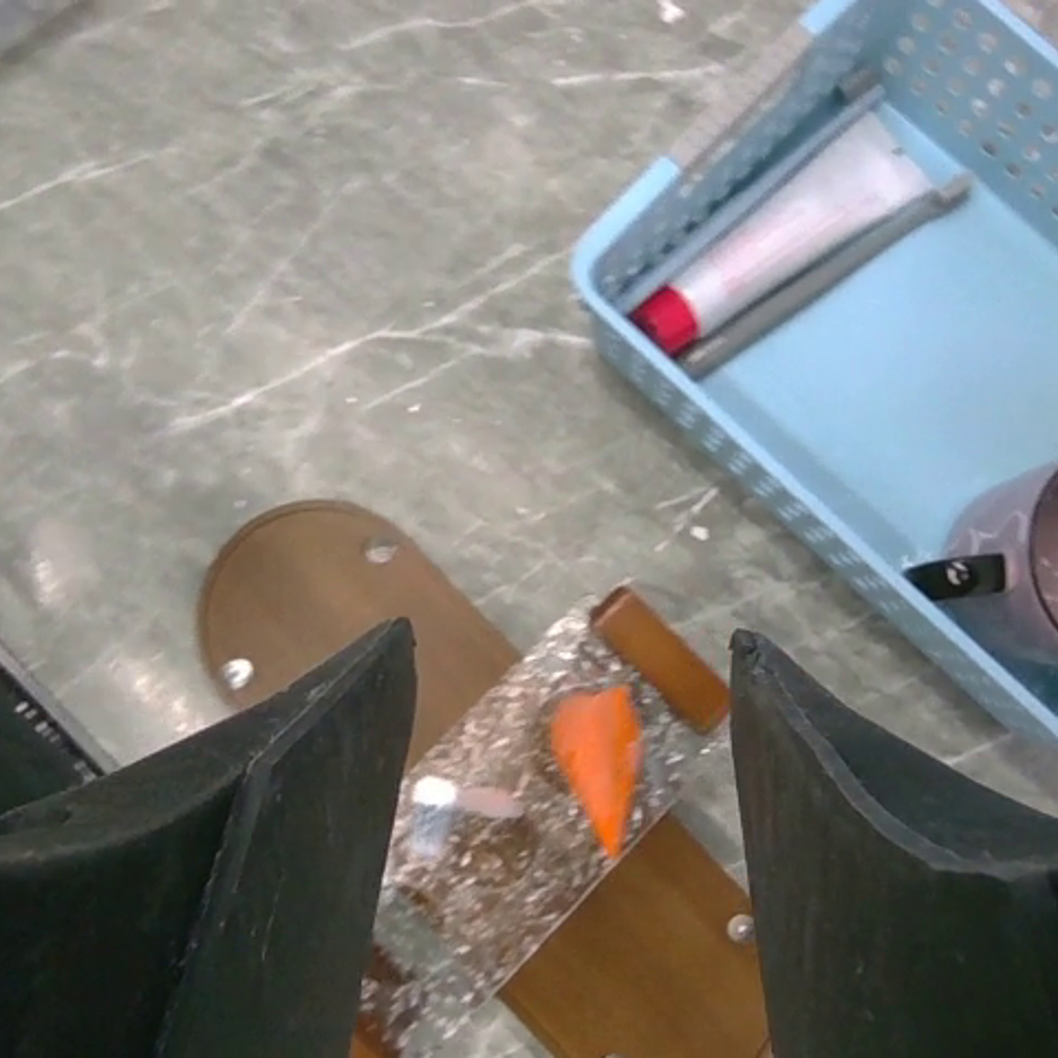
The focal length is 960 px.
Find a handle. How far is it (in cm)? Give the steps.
Pixel: (953, 578)
Opposite edges: (913, 585), (1006, 571)
Size in the image = √((1006 - 913)² + (585 - 571)²) = 94 px
True size ≈ 3.5 cm
Depth = focal length × true size / size in the image = 960 × 3.5 / 94 = 35.7 cm
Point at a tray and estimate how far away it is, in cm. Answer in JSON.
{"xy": [933, 384], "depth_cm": 45.0}
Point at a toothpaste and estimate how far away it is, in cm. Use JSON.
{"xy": [856, 186], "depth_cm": 44.8}
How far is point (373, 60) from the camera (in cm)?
46.2
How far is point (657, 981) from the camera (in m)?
0.39
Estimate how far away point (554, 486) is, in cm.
44.0
